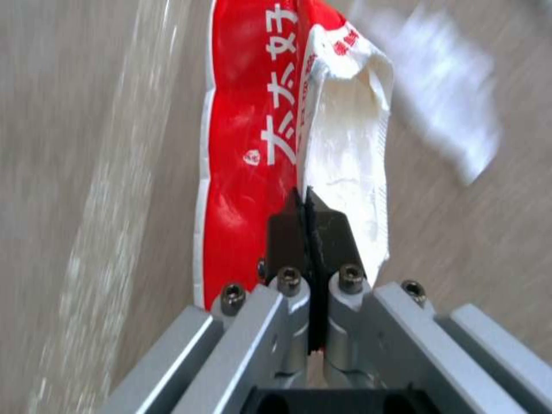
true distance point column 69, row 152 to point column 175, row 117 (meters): 0.075
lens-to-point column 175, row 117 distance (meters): 0.220
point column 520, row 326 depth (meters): 0.221
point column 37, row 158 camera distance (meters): 0.191
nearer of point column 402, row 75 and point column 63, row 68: point column 63, row 68
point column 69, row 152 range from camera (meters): 0.196
